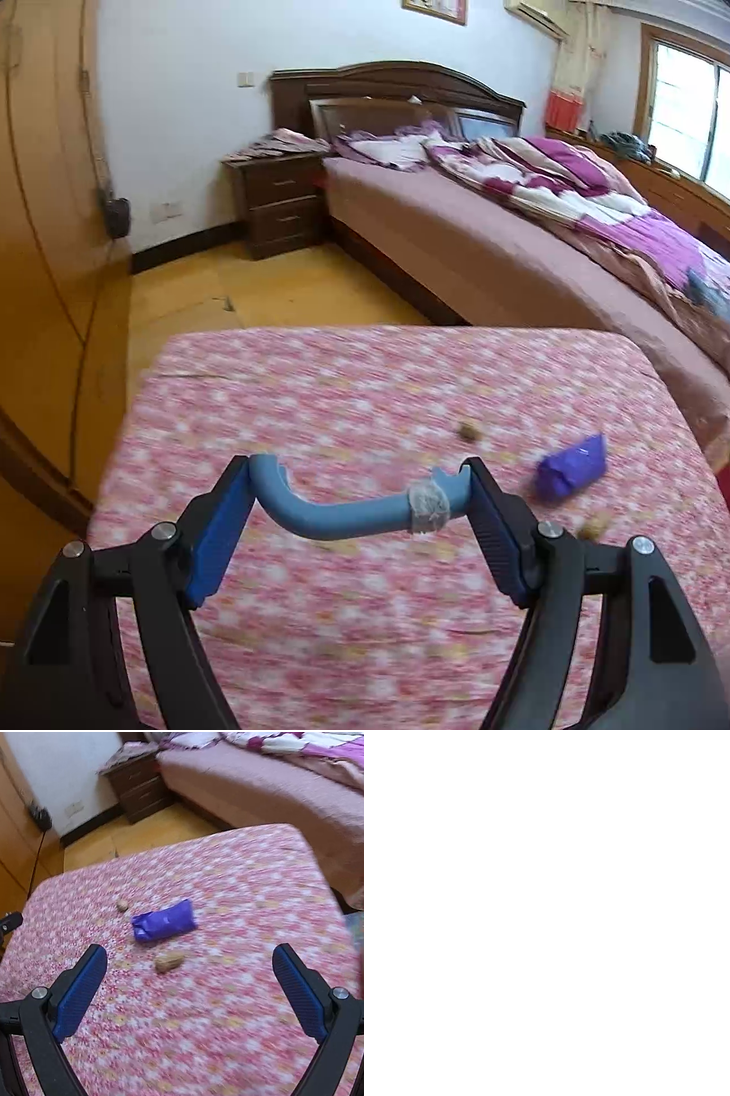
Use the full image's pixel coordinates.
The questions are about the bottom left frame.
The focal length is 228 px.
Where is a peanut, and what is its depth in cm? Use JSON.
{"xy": [169, 962], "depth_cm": 23.5}
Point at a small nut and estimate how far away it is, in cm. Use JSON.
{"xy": [121, 904], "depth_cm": 32.4}
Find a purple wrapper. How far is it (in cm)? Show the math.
Location: (164, 925)
Opposite edges: (133, 934), (193, 913)
Size in the image = sqrt((193 - 133)^2 + (934 - 913)^2) = 64 px
Real size: about 7.6 cm
Depth = focal length * real size / size in the image = 228 * 7.6 / 64 = 27.1 cm
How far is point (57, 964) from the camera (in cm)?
28.6
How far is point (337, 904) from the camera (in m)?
0.238
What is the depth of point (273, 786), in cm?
74.6
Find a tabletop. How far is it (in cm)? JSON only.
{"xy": [224, 1015], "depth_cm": 18.7}
